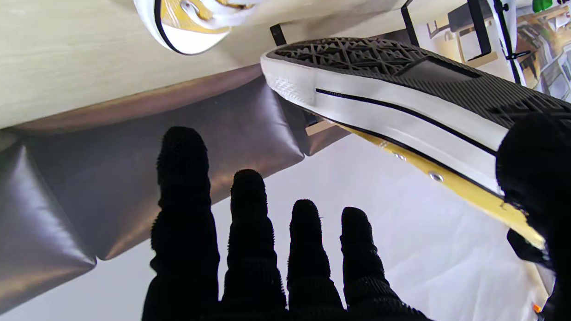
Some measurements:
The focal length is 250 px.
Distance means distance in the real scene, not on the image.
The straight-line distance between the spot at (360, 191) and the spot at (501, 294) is 71.1 centimeters.
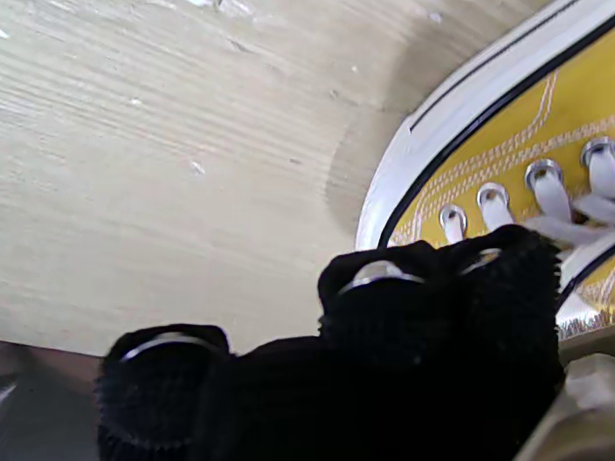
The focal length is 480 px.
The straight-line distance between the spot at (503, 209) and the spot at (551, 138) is 2.7 centimeters.
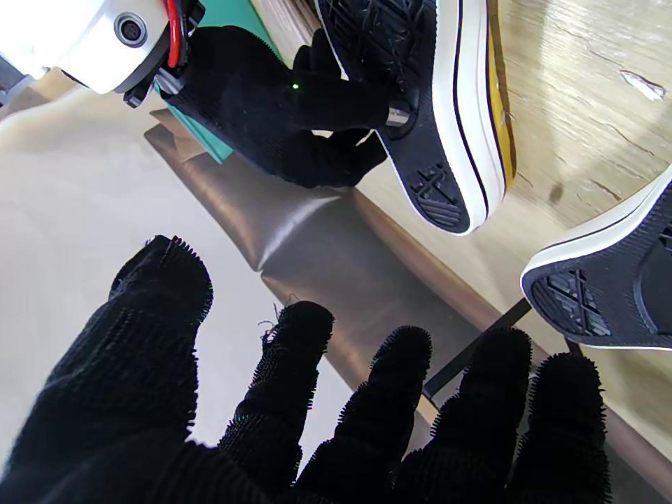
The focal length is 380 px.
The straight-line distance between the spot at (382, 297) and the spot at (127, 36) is 46.1 centimeters.
